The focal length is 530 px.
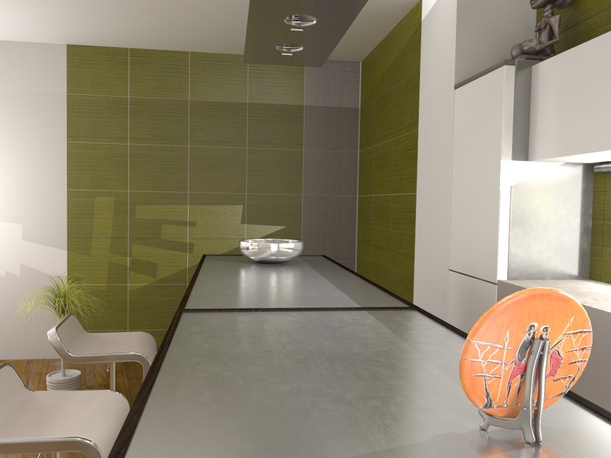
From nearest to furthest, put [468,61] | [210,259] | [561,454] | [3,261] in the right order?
[561,454]
[210,259]
[468,61]
[3,261]

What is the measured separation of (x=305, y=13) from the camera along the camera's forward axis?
1.58 m

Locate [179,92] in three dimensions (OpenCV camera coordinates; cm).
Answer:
(-113, -122, 473)

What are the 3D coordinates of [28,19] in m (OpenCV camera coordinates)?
(-2.07, -1.57, 3.96)

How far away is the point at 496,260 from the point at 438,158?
88 centimetres

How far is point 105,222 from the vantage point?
4.69 m

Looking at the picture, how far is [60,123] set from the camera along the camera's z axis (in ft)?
15.1

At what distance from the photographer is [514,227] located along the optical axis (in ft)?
7.98

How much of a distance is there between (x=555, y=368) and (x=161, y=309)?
4481 mm

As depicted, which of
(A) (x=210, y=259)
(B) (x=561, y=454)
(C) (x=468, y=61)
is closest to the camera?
(B) (x=561, y=454)

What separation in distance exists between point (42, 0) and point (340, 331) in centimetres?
351

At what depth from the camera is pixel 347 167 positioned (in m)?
4.99

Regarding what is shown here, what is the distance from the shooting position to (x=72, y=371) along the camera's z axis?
3.75m

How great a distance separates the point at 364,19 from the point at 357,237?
1.98 metres

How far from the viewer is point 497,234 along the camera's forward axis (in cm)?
243

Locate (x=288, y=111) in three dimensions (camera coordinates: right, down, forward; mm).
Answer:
(-157, -1086, 4878)

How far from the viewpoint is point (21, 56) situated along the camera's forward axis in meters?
4.53

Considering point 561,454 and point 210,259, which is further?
point 210,259

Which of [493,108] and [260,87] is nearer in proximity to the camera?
[493,108]

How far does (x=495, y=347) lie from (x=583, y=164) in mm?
2164

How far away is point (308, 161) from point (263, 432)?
4.36 metres

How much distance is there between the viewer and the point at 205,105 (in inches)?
188

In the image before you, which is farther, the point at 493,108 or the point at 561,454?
the point at 493,108
